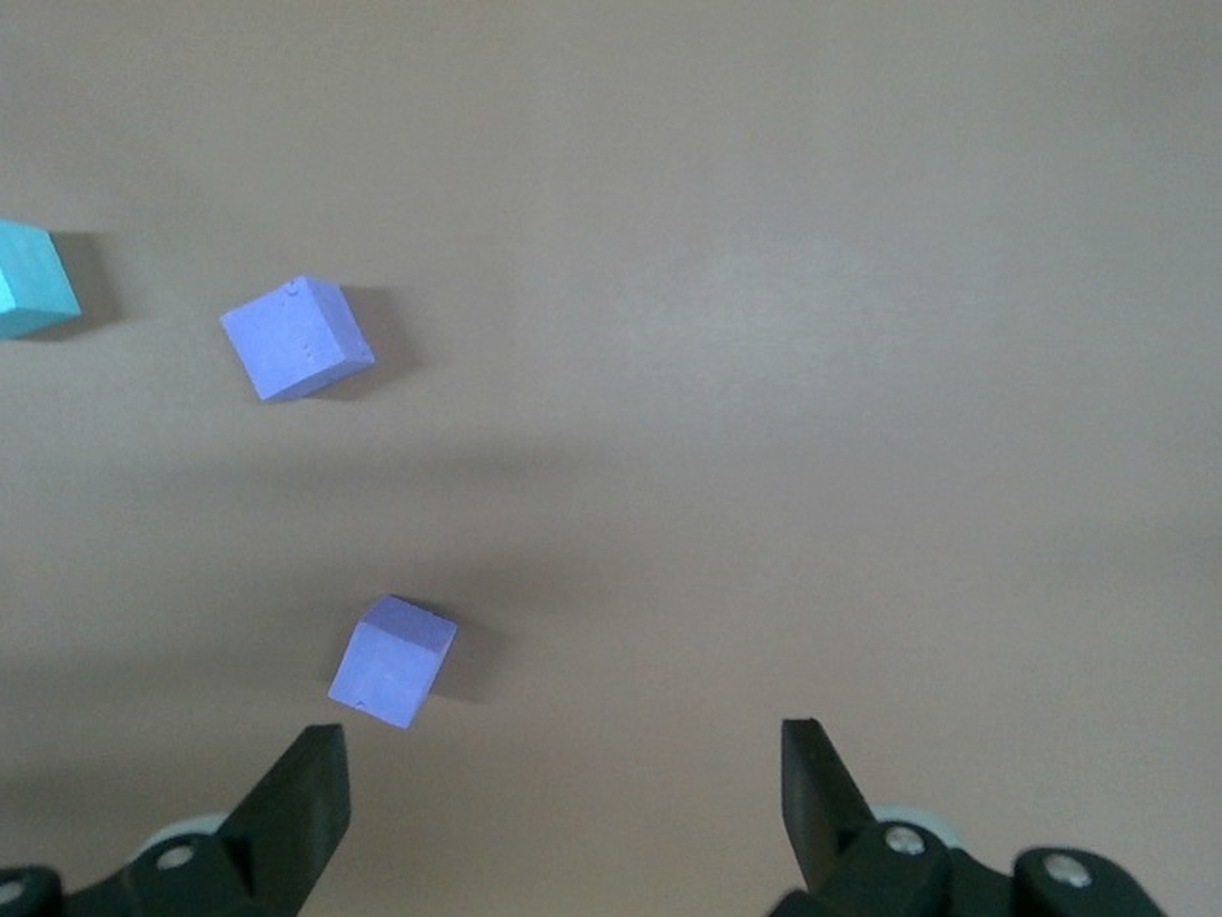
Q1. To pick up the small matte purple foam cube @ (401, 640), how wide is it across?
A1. Looks like 61 millimetres.

